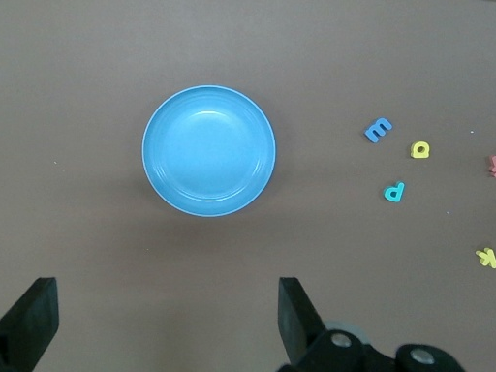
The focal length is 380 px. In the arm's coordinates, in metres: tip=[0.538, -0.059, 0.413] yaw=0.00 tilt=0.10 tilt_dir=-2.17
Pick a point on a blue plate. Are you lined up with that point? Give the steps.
Blue plate: at (209, 151)
Where the gripper would land: (200, 139)
Error right in the picture ≈ 0.013 m
Error up in the picture ≈ -0.018 m
Picture right, in the arm's axes = (cos(yaw), sin(yaw)) = (cos(0.00), sin(0.00)) = (1.000, 0.000)
Picture up, in the arm's axes = (-sin(yaw), cos(yaw)) = (0.000, 1.000)
Move = error right × picture right + error up × picture up = 0.013 × (1.000, 0.000) + (-0.018) × (0.000, 1.000) = (0.013, -0.018) m
Goal = tip + move = (0.538, -0.059) + (0.013, -0.018) = (0.551, -0.077) m
Distance to move = √(0.013² + (-0.018)²) = 0.022 m
Lined up (within 0.02 m)? 0.022 ≥ 0.02, so no
